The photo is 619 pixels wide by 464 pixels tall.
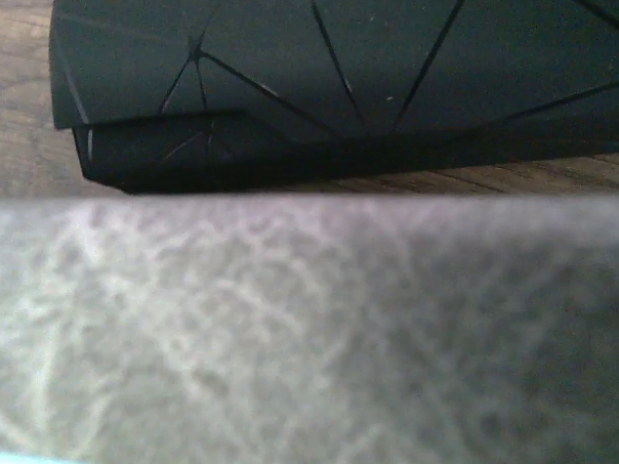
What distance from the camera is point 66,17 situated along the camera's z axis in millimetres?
86

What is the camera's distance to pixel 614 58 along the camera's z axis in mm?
63

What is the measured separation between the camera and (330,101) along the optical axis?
0.074 m

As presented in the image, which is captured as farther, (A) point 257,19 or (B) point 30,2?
(B) point 30,2

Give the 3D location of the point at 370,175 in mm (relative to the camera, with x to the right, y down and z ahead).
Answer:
(16, -15, 103)

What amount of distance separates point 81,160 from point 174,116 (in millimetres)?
29

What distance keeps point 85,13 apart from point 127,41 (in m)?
0.013

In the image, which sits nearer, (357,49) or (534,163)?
(357,49)

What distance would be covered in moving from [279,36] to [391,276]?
4.9 cm

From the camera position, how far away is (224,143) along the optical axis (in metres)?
0.083

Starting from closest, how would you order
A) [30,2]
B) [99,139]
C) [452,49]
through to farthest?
[452,49] < [99,139] < [30,2]

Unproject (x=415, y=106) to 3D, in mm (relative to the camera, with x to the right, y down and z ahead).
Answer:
(19, -23, 72)

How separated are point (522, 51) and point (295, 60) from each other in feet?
0.128

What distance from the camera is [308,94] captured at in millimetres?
75

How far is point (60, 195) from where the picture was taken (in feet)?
0.417

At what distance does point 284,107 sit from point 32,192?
10.2 cm

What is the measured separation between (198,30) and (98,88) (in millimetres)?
25

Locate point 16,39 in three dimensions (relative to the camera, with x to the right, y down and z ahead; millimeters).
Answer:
(-100, -66, 136)

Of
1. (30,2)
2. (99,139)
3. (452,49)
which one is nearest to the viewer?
(452,49)

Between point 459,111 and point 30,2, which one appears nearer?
point 459,111

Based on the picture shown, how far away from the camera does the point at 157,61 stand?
0.080 m

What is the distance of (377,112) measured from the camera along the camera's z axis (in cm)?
7.3

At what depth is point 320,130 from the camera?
0.251ft
